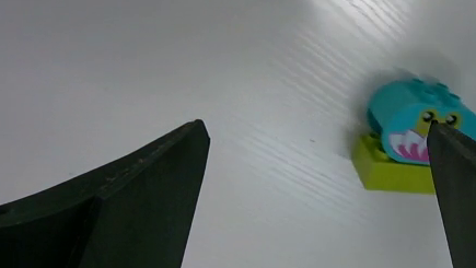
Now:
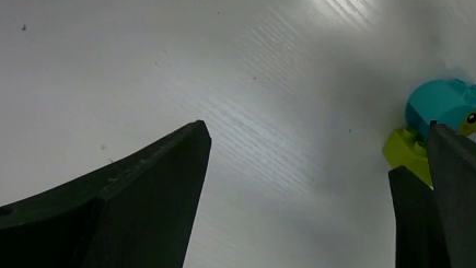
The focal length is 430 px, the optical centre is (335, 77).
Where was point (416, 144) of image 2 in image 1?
[376, 150]
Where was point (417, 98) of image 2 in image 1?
[375, 102]
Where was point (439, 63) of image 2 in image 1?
[394, 65]
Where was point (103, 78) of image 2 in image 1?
[61, 106]
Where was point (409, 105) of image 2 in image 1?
[369, 110]
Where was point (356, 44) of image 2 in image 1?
[301, 53]
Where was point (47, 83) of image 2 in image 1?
[12, 115]
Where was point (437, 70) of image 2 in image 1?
[393, 72]
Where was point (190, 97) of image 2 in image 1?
[146, 118]
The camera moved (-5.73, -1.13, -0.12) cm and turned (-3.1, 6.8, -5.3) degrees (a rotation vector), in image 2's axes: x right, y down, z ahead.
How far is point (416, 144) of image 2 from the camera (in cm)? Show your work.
Match in image 1: (376, 150)
Lens distortion: small
With the camera's turn undone = (376, 150) rotated by (3.1, -6.8, 5.3) degrees = (319, 127)
Disparity in x = 319 - 416 = -97 px
Pixels from centre = 319 - 335 = -16 px
Depth = (focal length * move right - pixels from centre * move ahead) / disparity = (430 * (-5.73) - (-16) * (-0.12)) / (-97) = (-2463.9 - 1.92) / (-97) = -2465.82 / (-97) = 25.4 cm
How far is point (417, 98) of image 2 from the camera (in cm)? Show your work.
Match in image 1: (375, 102)
Lens distortion: small
With the camera's turn undone = (375, 102) rotated by (3.1, -6.8, 5.3) degrees = (322, 80)
Disparity in x = 322 - 417 = -95 px
Pixels from centre = 322 - 335 = -13 px
Depth = (focal length * move right - pixels from centre * move ahead) / disparity = (430 * (-5.73) - (-13) * (-0.12)) / (-95) = (-2463.9 - 1.56) / (-95) = -2465.46 / (-95) = 26.0 cm
